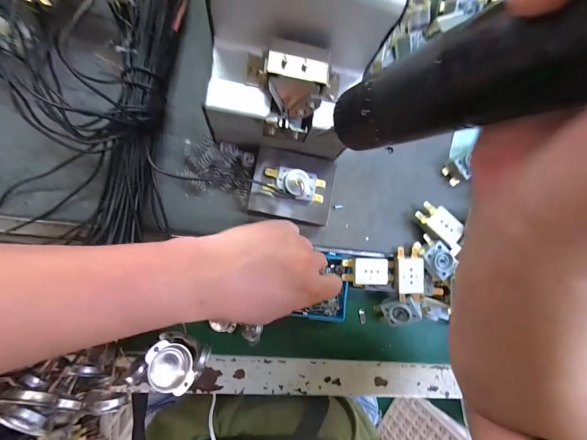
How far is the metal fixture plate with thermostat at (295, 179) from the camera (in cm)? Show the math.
Opposite edges: (253, 178), (332, 195)
Real span ~ 8.1 cm
Apparent span = sqrt((332 - 253)**2 + (195 - 178)**2) = 81 px
Focal length ~ 280 px
Distance from the camera = focal length * real span / apparent span = 280 * 8.1 / 81 = 28.0 cm
